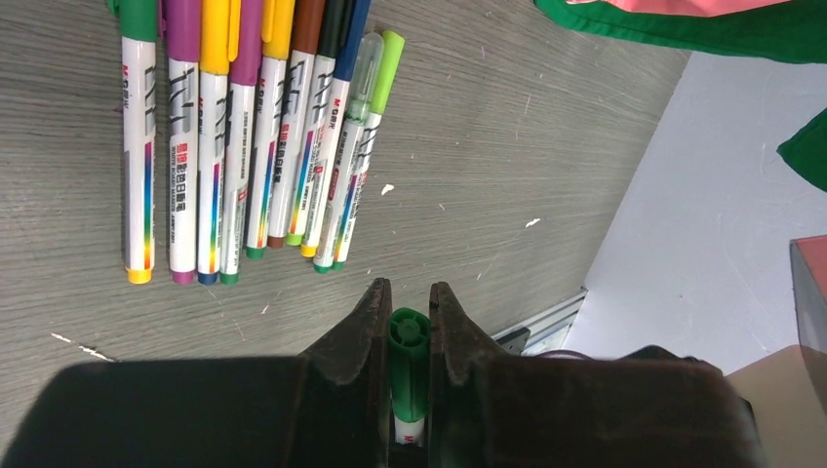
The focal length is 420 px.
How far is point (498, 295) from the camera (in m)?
0.48
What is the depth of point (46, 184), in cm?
15.1
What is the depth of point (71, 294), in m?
0.17
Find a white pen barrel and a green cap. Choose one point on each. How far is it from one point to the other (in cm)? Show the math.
White pen barrel: pixel (181, 68), depth ≈ 15.6 cm
Green cap: pixel (136, 23), depth ≈ 14.0 cm
Offset in the image plane ≈ 1.1 cm
Depth offset = 15.6 − 14.0 = 1.6 cm
Straight-line distance = √(offset in the image plane² + depth offset²) = √(1.1² + 1.6²) = 1.9 cm
